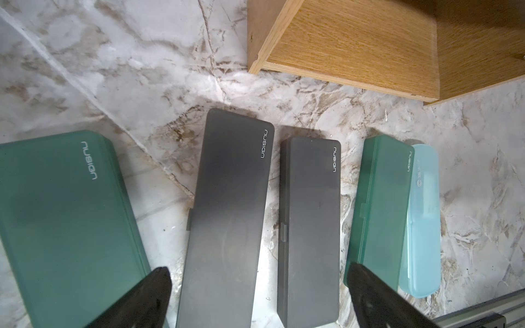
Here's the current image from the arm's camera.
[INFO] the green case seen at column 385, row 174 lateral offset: right: 167 mm
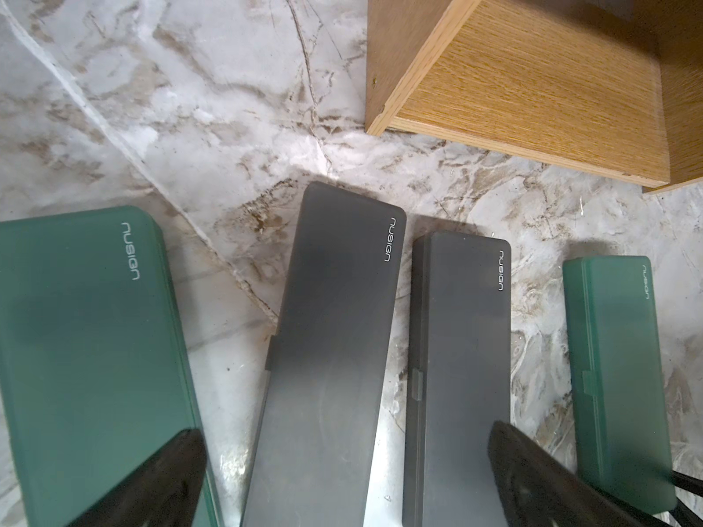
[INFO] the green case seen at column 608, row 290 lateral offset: right: 216 mm
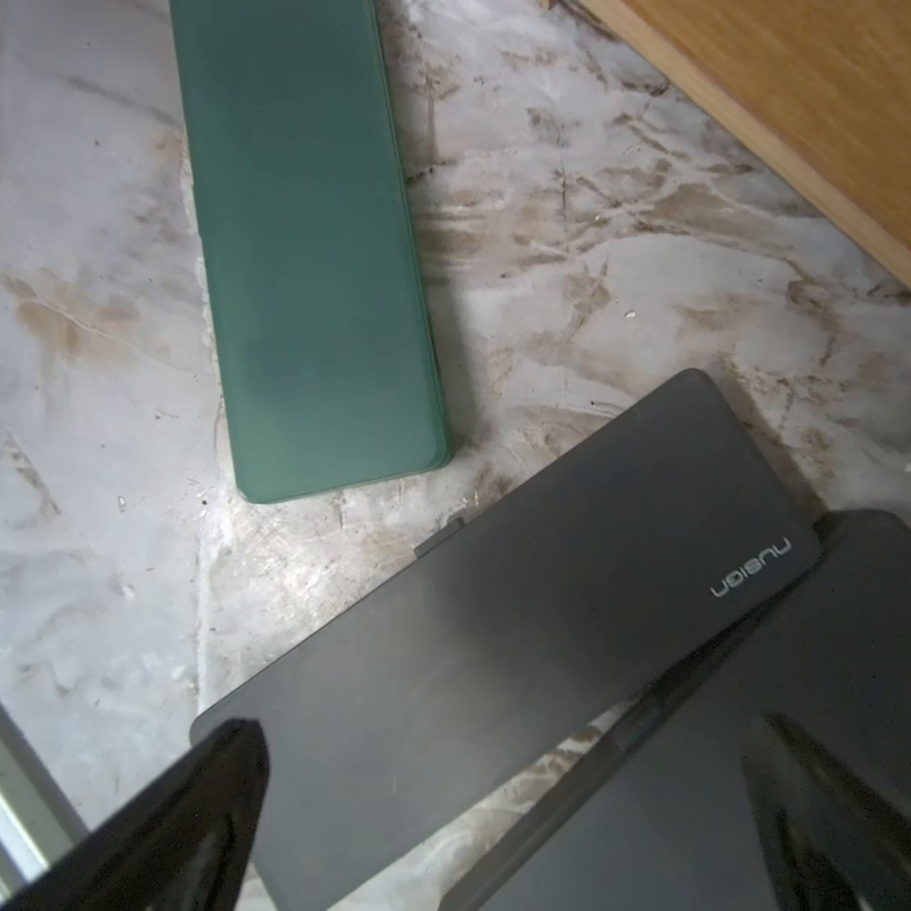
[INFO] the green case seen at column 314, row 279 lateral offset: left: 68 mm
